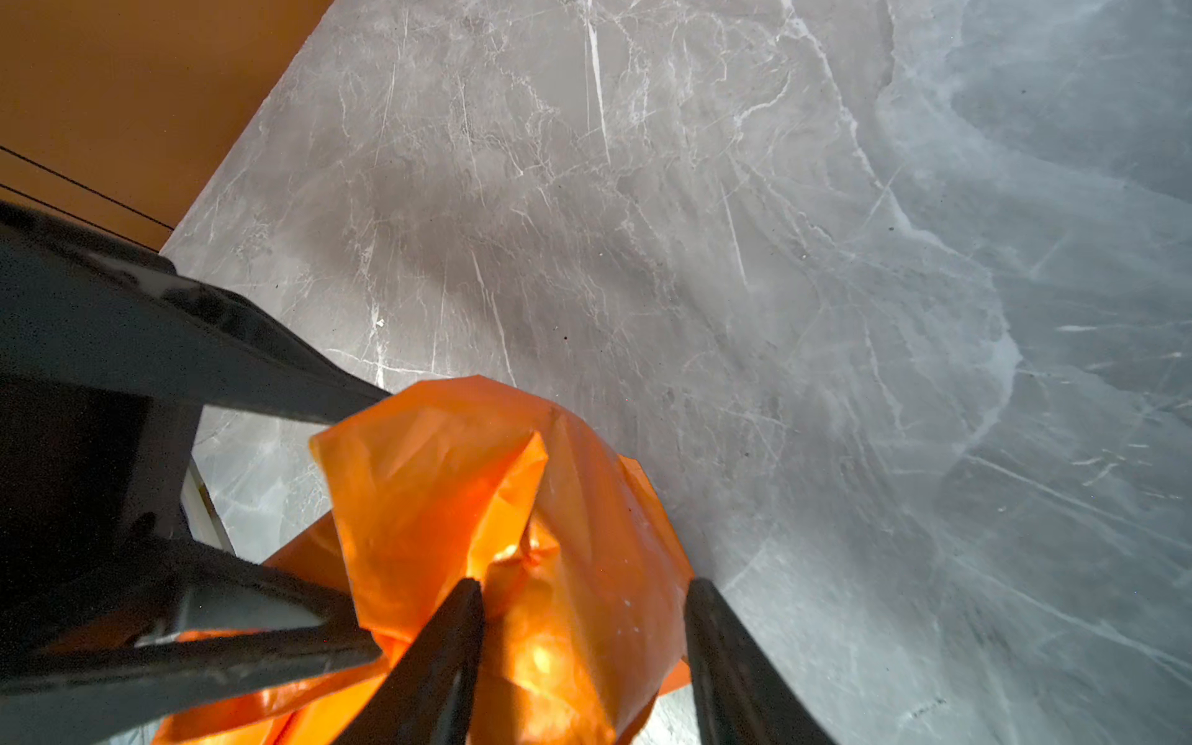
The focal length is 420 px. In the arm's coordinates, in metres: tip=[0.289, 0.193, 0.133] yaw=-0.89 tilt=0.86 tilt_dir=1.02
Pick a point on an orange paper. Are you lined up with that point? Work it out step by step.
Orange paper: at (478, 485)
Going straight down, the gripper lands at: (585, 602)
Error right in the image ≈ -0.022 m
Error up in the image ≈ 0.023 m
Image right, in the arm's axes = (cos(yaw), sin(yaw)) = (cos(-0.89), sin(-0.89)) = (0.629, -0.777)
Image up, in the arm's axes = (-sin(yaw), cos(yaw)) = (0.777, 0.629)
Move = error right · image right + error up · image up = -0.022 · (0.629, -0.777) + 0.023 · (0.777, 0.629) = (0.004, 0.032) m
New position = tip + move = (0.289, 0.193) + (0.004, 0.032) = (0.293, 0.225) m
Length of the move = √(0.004² + 0.032²) = 0.032 m
Lined up (within 0.02 m)? 0.032 ≥ 0.02, so no
